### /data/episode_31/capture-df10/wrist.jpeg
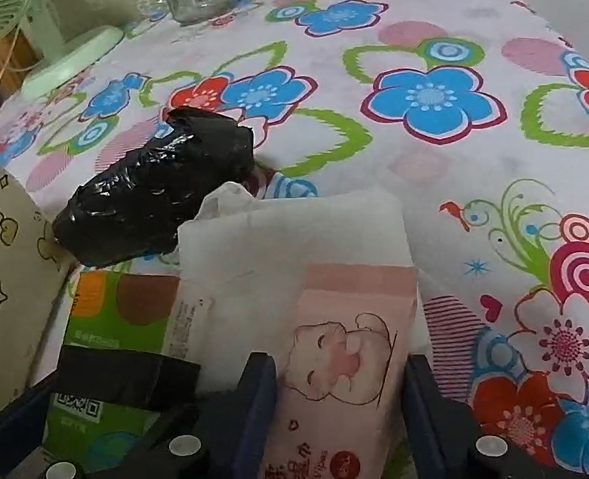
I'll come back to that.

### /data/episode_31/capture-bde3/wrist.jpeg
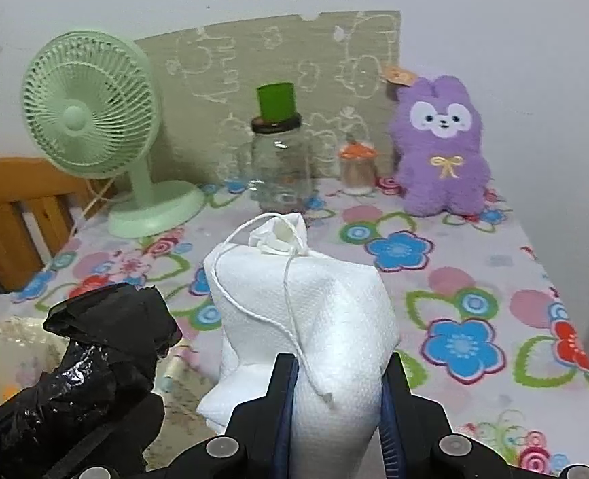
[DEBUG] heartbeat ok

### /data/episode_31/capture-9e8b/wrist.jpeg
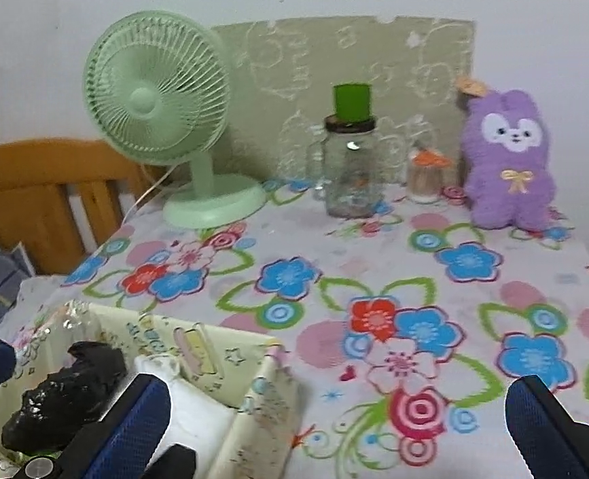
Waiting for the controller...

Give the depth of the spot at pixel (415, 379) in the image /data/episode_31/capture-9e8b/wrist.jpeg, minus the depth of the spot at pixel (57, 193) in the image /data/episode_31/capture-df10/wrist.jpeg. 7.0 cm
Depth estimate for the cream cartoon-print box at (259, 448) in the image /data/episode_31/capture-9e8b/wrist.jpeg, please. 22.2 cm
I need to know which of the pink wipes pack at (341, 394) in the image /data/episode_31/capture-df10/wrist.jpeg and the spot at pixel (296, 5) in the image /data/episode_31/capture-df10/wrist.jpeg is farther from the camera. The spot at pixel (296, 5) in the image /data/episode_31/capture-df10/wrist.jpeg
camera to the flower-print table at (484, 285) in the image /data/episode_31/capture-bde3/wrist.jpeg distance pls 43.2 cm
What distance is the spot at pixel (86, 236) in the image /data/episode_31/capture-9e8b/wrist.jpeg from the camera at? 94.7 cm
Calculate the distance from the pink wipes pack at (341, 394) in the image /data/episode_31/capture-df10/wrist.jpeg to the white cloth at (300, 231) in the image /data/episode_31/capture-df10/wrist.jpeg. 6.0 cm
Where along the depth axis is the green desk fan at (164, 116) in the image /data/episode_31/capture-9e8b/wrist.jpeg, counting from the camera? 50.2 cm
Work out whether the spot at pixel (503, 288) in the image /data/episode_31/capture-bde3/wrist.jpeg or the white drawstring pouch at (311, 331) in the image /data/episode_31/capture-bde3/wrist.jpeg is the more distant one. The spot at pixel (503, 288) in the image /data/episode_31/capture-bde3/wrist.jpeg
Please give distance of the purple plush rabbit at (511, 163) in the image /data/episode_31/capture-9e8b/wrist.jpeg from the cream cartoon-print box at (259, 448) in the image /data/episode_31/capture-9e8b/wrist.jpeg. 49.6 cm
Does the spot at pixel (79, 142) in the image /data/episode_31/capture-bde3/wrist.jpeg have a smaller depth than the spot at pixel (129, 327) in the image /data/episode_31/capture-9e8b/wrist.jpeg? No
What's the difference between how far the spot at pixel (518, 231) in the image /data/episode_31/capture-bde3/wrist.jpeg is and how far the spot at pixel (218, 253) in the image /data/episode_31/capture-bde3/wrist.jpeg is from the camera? 38.1 cm
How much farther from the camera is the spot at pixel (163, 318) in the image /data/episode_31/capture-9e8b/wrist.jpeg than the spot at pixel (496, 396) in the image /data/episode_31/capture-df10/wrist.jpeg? 17.6 cm
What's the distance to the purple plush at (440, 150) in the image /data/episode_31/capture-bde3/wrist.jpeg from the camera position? 55.2 cm
